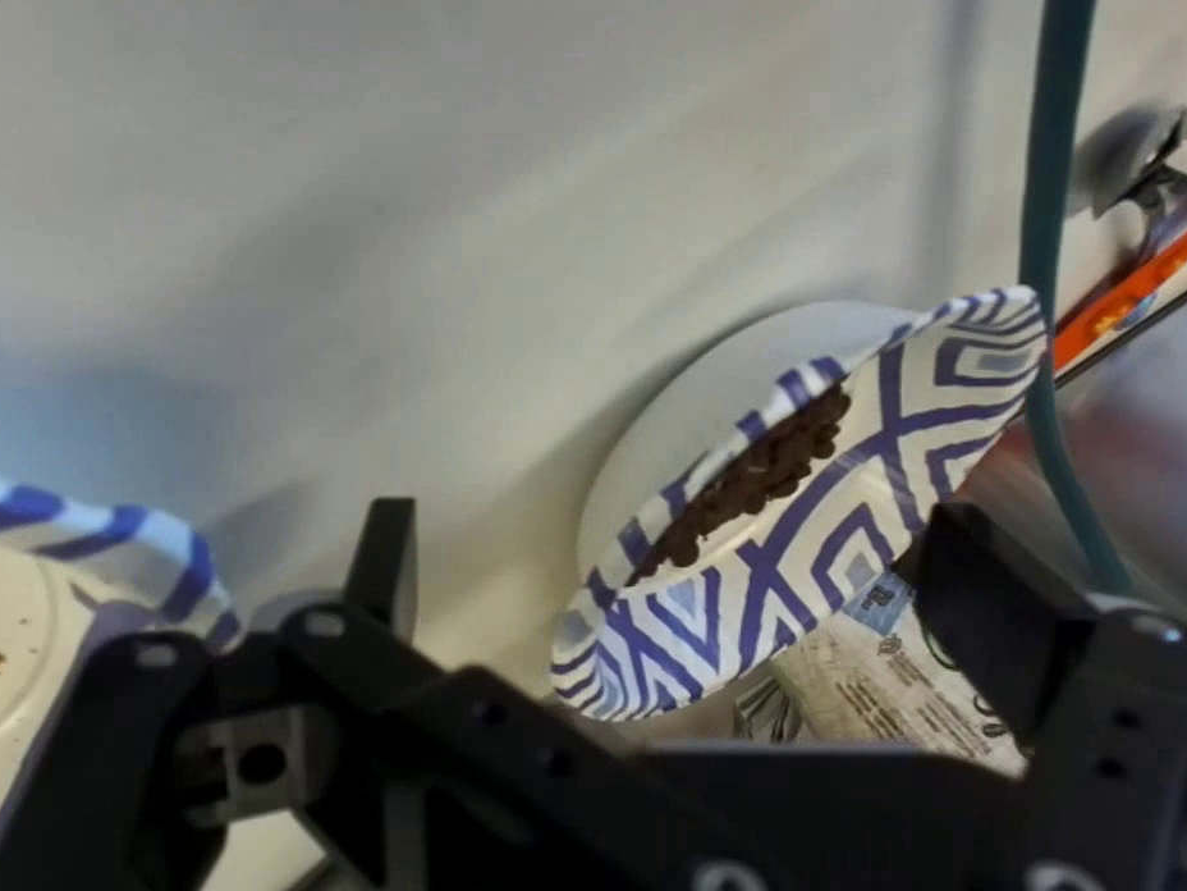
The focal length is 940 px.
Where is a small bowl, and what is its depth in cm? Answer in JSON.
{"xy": [661, 636], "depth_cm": 27.8}
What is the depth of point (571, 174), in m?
0.16
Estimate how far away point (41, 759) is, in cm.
9.0
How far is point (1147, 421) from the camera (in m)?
0.37
